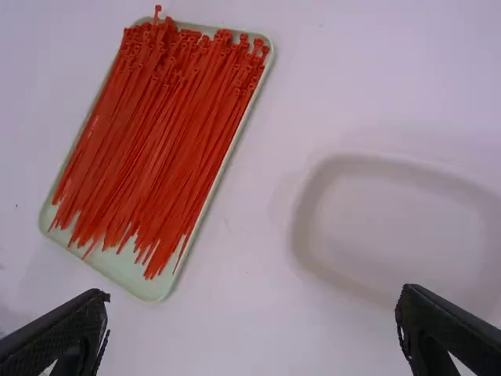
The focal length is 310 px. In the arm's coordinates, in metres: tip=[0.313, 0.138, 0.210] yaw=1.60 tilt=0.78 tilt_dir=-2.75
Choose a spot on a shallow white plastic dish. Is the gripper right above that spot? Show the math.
Shallow white plastic dish: at (391, 227)
Spot straight below the gripper: (332, 283)
Offset right in the image ~ 0.063 m
Offset up in the image ~ 0.054 m
Image right, in the arm's axes = (cos(yaw), sin(yaw)) = (cos(1.60), sin(1.60)) = (-0.029, 1.000)
Image up, in the arm's axes = (-sin(yaw), cos(yaw)) = (-1.000, -0.029)
Move = offset right * image right + offset up * image up = 0.063 * (-0.029, 1.000) + 0.054 * (-1.000, -0.029) = (-0.056, 0.061) m
Goal = tip + move = (0.313, 0.138) + (-0.056, 0.061) = (0.257, 0.199) m
Length of the move = sqrt((-0.056)**2 + 0.061**2) = 0.083 m
Lined up (within 0.02 m)? 0.083 >= 0.02, so no
